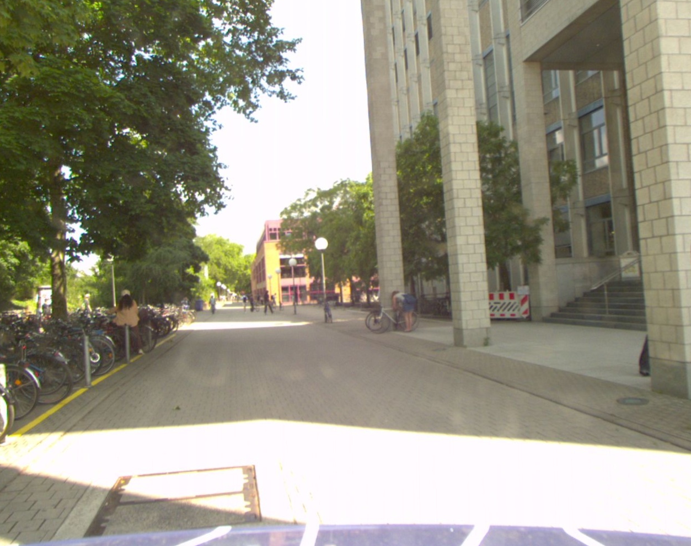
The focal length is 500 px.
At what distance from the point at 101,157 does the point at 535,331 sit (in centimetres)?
1252

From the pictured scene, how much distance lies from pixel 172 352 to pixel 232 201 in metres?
6.68

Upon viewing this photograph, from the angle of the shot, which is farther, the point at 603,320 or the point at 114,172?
the point at 603,320

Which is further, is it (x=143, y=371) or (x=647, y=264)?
(x=143, y=371)

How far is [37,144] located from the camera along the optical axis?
25.2ft

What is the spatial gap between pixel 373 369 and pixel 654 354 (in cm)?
487

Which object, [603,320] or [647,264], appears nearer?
[647,264]

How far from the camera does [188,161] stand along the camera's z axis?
35.3ft

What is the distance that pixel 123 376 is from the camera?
9.56m

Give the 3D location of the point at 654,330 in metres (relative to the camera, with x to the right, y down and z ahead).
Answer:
(3.49, 0.65, 5.95)

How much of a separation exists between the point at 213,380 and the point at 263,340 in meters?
8.00

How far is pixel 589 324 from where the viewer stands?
50.8 ft

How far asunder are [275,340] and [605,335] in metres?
9.60

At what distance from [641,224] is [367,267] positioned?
927 inches

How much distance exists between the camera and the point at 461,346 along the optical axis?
10947 millimetres

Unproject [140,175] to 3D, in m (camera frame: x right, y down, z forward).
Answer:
(-3.81, -1.80, 9.06)

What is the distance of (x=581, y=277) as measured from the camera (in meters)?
17.7

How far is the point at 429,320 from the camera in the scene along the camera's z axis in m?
21.9

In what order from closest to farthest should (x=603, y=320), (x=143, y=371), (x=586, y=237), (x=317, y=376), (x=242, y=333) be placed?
(x=317, y=376)
(x=143, y=371)
(x=603, y=320)
(x=242, y=333)
(x=586, y=237)

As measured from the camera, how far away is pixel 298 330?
21.0m

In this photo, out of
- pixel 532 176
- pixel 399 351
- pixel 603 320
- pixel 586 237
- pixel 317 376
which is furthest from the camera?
pixel 586 237

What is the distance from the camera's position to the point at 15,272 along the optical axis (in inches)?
1079

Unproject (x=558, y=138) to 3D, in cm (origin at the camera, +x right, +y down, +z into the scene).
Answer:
(1100, -700, 2705)
